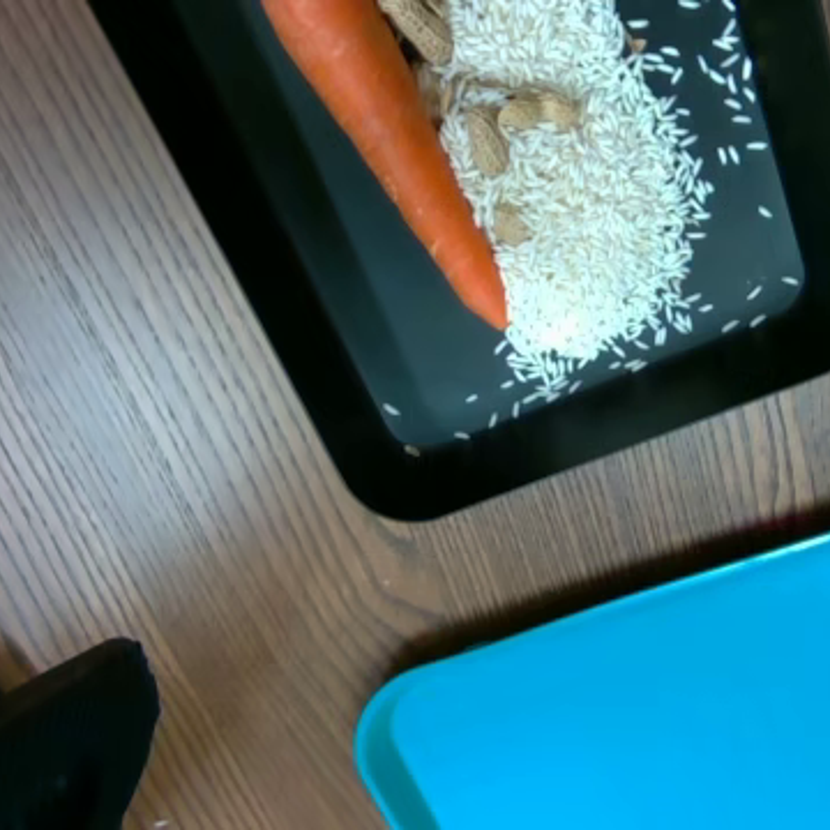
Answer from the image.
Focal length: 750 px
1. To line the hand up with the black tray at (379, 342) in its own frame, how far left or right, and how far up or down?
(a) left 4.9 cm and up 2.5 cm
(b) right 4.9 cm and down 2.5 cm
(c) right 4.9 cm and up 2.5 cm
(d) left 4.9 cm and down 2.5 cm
d
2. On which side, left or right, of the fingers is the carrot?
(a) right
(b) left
b
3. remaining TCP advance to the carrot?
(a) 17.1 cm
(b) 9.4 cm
a
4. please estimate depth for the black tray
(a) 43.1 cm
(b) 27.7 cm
b
